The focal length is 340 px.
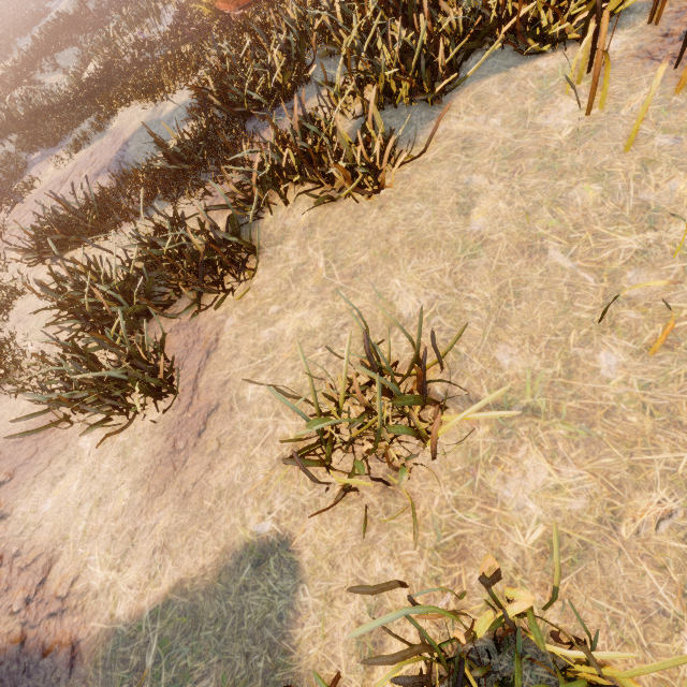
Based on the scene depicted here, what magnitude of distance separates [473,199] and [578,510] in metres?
3.90

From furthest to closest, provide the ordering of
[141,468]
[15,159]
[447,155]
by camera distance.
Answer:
[15,159] > [447,155] > [141,468]

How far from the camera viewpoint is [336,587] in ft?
10.4

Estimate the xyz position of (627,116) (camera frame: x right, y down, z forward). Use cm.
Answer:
(364, -291, 440)

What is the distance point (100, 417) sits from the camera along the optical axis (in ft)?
18.3

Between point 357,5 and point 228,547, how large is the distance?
934cm

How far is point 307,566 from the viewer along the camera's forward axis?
335cm

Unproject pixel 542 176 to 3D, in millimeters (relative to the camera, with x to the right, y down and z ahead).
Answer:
(2611, -2189, 4504)

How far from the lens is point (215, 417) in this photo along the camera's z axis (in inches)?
187

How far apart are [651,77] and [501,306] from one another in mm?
3814

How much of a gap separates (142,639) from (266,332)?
3708mm

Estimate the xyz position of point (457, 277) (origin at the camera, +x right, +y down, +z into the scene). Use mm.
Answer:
(1450, -837, 4355)

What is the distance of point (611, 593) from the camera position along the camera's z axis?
8.38 feet

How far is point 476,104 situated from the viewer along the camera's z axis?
554 cm

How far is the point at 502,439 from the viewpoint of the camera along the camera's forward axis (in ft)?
10.9

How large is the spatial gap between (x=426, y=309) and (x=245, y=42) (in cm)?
1064

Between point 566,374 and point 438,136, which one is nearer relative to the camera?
point 566,374

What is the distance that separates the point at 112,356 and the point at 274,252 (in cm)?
360

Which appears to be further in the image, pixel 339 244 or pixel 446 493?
pixel 339 244

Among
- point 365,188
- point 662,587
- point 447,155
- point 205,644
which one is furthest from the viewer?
point 365,188

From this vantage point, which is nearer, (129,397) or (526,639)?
(526,639)

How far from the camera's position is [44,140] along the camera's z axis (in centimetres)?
1418

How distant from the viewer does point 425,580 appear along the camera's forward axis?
2.98m
